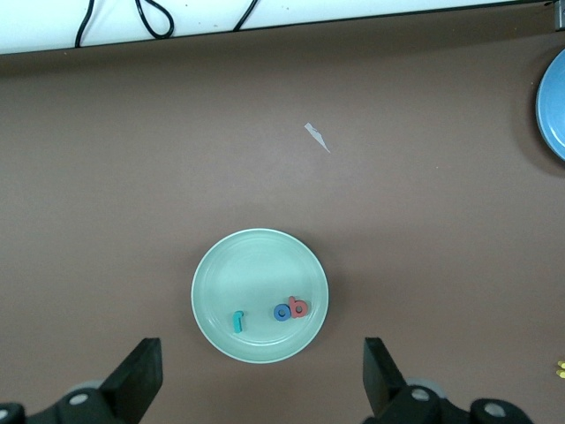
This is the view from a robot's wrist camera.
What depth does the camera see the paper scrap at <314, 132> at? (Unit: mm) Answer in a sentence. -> The range from the camera to the paper scrap at <314, 132> is 503 mm.
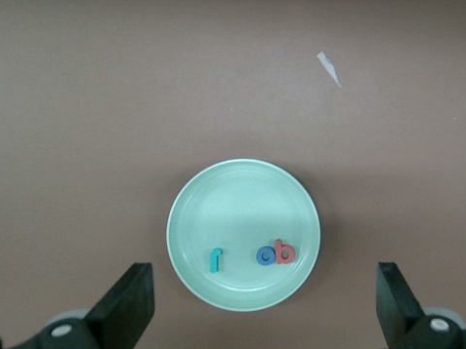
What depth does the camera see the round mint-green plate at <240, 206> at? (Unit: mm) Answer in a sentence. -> The range from the camera to the round mint-green plate at <240, 206> is 508 mm.
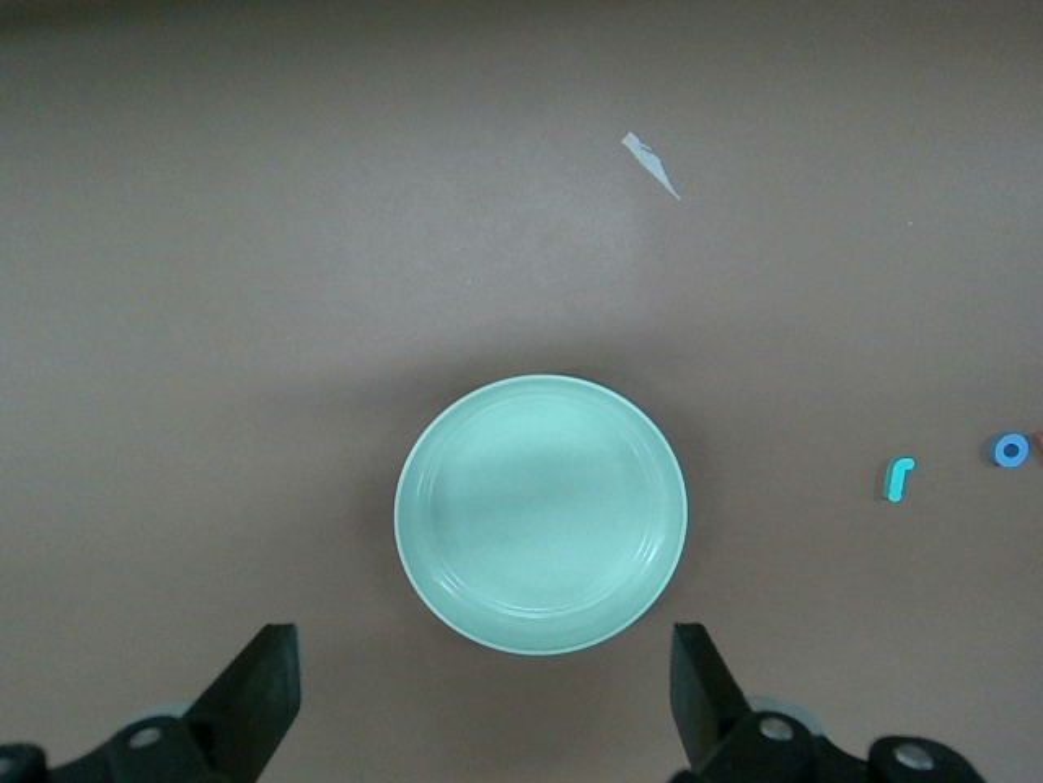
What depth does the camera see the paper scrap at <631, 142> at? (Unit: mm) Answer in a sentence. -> The range from the camera to the paper scrap at <631, 142> is 412 mm.
